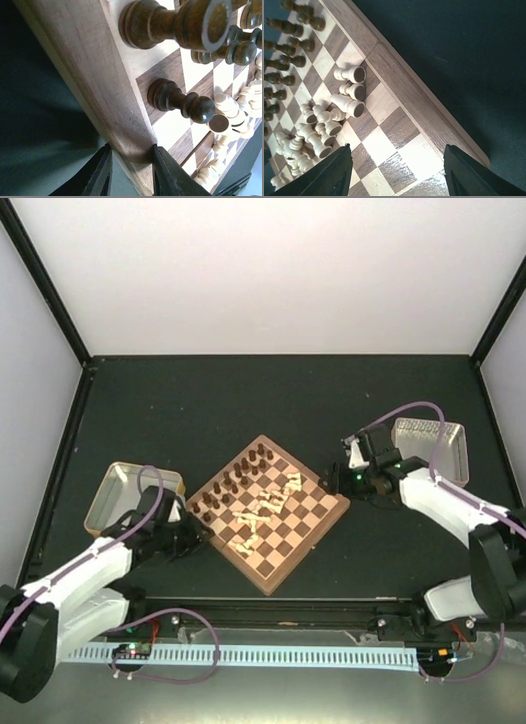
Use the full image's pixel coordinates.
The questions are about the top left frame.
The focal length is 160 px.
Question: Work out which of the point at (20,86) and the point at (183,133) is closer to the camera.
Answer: The point at (20,86).

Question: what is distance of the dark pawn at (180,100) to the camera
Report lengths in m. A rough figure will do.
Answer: 0.07 m.

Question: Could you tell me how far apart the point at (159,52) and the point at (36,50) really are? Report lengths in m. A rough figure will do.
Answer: 0.05 m.

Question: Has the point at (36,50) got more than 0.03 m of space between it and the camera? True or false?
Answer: True.

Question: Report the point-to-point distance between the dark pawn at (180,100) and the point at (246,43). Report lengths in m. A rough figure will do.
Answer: 0.05 m.

